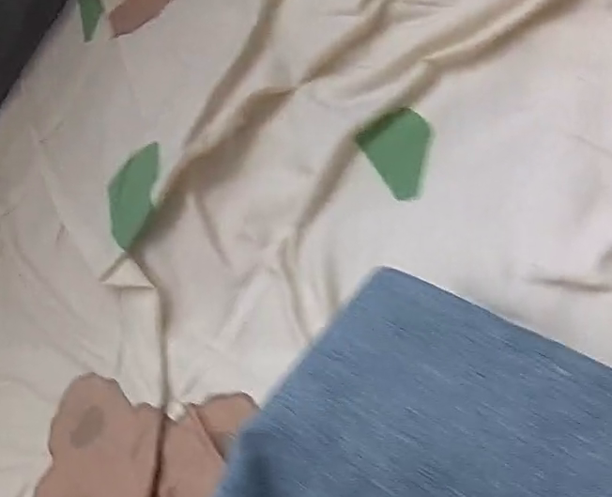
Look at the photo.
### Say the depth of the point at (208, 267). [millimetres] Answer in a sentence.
From where the picture was taken, the point at (208, 267) is about 420 millimetres away.

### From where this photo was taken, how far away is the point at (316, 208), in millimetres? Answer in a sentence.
In camera coordinates, the point at (316, 208) has a depth of 399 millimetres.

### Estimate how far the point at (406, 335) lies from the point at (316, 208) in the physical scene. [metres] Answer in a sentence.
The estimated distance from the point at (406, 335) to the point at (316, 208) is 0.131 metres.

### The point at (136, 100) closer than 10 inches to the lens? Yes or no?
No

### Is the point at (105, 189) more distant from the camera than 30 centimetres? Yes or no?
Yes

